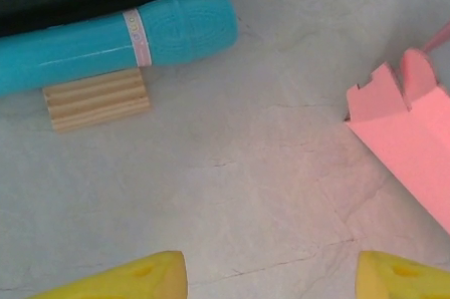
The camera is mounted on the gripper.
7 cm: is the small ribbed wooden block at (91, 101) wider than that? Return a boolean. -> False
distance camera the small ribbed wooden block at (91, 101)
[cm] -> 25.0 cm.
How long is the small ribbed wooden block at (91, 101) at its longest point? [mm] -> 59 mm.
